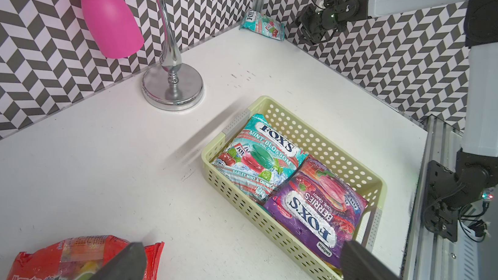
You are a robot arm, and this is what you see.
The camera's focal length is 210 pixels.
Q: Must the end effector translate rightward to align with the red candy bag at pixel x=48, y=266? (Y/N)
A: N
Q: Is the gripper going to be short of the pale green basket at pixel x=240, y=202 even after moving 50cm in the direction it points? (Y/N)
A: N
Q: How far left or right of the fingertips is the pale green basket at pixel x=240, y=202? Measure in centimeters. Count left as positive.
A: -1.5
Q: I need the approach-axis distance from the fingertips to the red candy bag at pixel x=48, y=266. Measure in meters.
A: 0.091
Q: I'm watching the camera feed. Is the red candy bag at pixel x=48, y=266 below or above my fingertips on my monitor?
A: below
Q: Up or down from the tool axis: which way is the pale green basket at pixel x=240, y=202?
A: down
